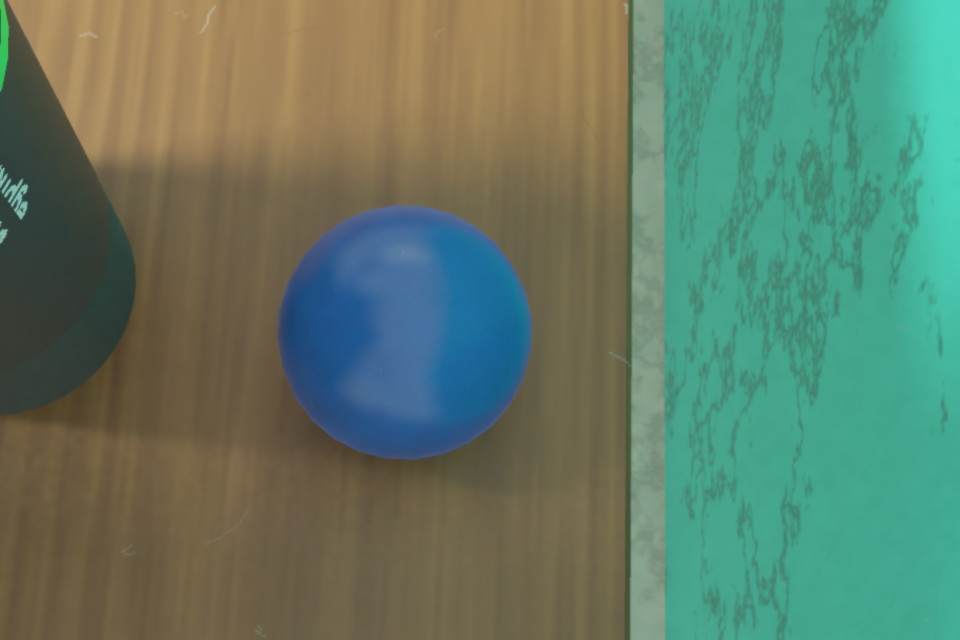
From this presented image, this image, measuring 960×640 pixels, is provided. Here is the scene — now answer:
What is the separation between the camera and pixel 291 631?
1.264 feet

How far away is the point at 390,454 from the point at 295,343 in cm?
3.8

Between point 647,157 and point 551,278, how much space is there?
2.841 ft

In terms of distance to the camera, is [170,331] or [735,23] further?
[735,23]

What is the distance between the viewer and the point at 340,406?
353 millimetres

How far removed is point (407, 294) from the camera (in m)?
0.344

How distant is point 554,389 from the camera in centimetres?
40.9

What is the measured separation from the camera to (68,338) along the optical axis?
36.8 centimetres

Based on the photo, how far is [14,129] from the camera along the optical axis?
0.924 feet

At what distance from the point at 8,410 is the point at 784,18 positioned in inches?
23.87

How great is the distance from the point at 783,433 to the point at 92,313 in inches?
20.89

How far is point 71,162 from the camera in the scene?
1.071ft

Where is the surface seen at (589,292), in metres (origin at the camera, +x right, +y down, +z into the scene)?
(0.032, -0.008, 0.418)

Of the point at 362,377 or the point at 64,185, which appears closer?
the point at 64,185

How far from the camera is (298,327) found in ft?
1.165

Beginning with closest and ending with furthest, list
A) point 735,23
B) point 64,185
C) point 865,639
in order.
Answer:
point 64,185, point 865,639, point 735,23

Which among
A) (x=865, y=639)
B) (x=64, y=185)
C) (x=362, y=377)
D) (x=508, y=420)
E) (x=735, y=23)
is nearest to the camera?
(x=64, y=185)

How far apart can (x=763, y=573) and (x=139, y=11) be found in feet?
1.815

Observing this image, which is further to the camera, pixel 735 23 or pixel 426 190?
pixel 735 23

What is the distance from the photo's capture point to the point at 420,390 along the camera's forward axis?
1.137 ft

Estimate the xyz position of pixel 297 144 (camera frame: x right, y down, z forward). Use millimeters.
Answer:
(-54, -52, 426)

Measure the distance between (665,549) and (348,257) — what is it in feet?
2.812

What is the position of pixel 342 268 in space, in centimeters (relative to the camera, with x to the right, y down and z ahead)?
(-3.4, -1.3, 35.1)
